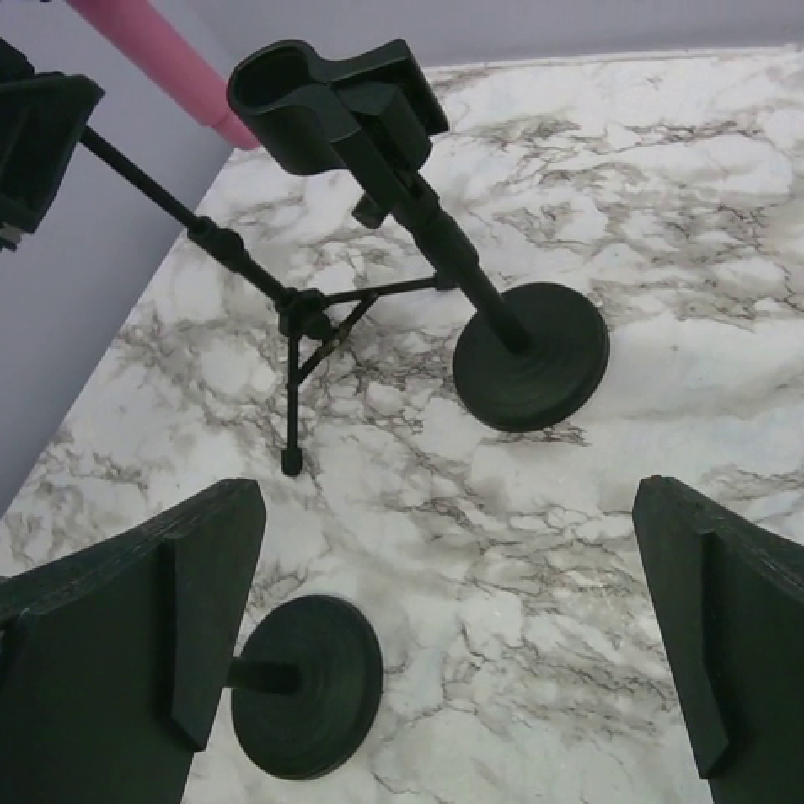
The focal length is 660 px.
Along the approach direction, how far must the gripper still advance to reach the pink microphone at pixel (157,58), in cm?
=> About 33.5 centimeters.
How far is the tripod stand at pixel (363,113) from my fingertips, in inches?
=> Roughly 6.9 inches.
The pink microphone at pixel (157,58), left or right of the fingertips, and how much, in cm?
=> Should be 18.2 centimeters left.
